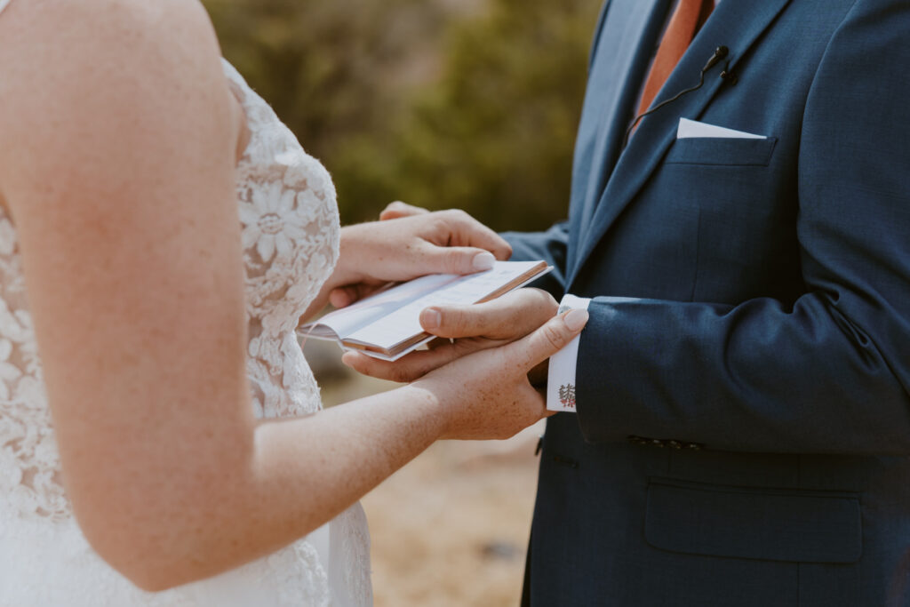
Actual length of the vow book, please. Report lengths in centimetres.
21.4 centimetres end to end.
